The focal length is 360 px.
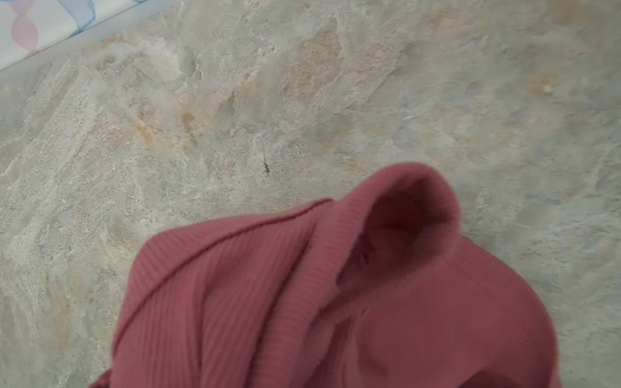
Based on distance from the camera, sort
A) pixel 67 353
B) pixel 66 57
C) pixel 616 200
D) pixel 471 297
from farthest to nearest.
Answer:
pixel 66 57, pixel 67 353, pixel 616 200, pixel 471 297

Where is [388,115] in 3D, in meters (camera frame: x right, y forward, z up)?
(0.050, 0.269, 0.050)

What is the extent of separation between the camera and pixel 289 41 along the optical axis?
28.6 centimetres

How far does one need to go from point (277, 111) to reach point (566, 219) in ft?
0.61

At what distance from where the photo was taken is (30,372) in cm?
27.8

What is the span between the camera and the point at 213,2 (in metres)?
0.30

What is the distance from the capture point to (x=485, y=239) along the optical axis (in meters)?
0.25

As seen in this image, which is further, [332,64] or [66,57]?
[66,57]

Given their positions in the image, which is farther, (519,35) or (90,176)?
(90,176)

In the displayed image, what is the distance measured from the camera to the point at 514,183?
255 mm

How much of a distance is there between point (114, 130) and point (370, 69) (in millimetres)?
219

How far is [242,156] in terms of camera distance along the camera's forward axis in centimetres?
27.9

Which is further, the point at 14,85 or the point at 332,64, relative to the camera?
the point at 14,85

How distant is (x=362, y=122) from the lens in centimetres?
27.1

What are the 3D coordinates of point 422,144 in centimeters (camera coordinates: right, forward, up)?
(6.9, 26.4, 3.1)

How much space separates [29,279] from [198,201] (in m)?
0.19

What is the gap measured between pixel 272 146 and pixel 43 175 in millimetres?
229

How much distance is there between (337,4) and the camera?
285 mm

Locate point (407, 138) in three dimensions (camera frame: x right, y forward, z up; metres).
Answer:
(0.061, 0.265, 0.034)

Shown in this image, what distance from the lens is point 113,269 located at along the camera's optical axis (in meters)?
0.28

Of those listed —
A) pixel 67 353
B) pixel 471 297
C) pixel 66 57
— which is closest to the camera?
pixel 471 297

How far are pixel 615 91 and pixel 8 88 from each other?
1.615 feet

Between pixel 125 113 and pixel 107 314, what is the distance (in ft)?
0.55
